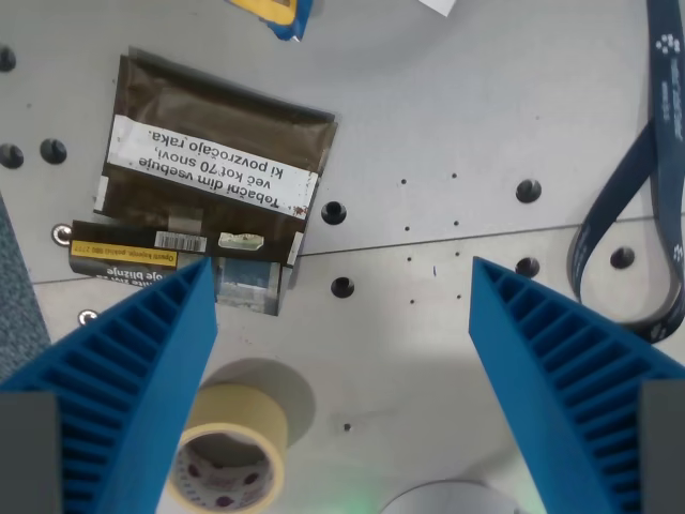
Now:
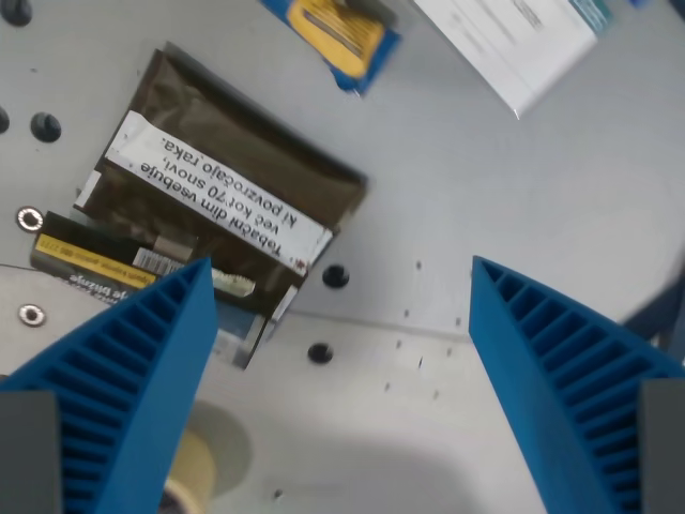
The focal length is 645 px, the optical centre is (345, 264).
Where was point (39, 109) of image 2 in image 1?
[44, 137]
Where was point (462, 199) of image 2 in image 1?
[423, 109]
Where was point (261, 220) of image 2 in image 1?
[253, 179]
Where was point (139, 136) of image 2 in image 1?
[130, 135]
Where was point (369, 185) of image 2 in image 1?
[336, 122]
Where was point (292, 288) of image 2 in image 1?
[298, 233]
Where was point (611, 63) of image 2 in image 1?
out of view
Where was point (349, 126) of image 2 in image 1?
[302, 73]
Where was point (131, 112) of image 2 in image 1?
[117, 117]
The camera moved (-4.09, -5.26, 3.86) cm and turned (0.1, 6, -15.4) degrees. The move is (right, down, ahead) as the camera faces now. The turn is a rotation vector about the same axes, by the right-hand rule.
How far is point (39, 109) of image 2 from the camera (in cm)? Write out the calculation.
Same point in image 1: (44, 137)
Lens distortion: small
With the camera's turn undone = (44, 137) rotated by (-0.1, -6, 15.4) degrees = (6, 43)
Disparity in y = 43 - 109 = -66 px
Pixels from centre = 43 - 264 = -221 px
Depth = (focal length * move down - pixels from centre * move ahead) / disparity = (645 * (-5.26) - (-221) * 3.86) / (-66) = (-3392.7 - (-853.06)) / (-66) = -2539.64 / (-66) = 38.5 cm
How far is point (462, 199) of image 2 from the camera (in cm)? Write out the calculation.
Same point in image 1: (423, 109)
Lens distortion: small
With the camera's turn undone = (423, 109) rotated by (-0.1, -6, 15.4) degrees = (394, 129)
Disparity in y = 129 - 199 = -70 px
Pixels from centre = 129 - 264 = -135 px
Depth = (focal length * move down - pixels from centre * move ahead) / disparity = (645 * (-5.26) - (-135) * 3.86) / (-70) = (-3392.7 - (-521.1)) / (-70) = -2871.6 / (-70) = 41.0 cm
